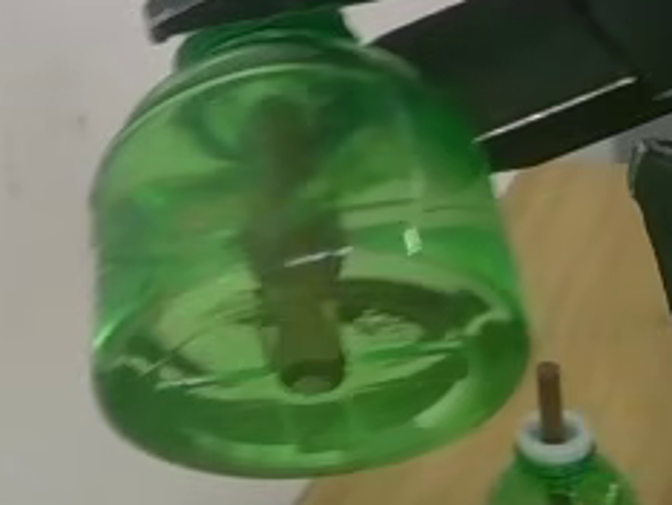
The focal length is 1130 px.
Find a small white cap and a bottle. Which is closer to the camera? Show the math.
Small white cap: at (549, 451), depth ≈ 32.0 cm
Bottle: at (305, 265), depth ≈ 10.2 cm
Compare the depths: 10.2 < 32.0
Closer: bottle
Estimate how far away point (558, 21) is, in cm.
14.7
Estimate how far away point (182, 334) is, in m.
0.105
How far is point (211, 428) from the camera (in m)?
0.111
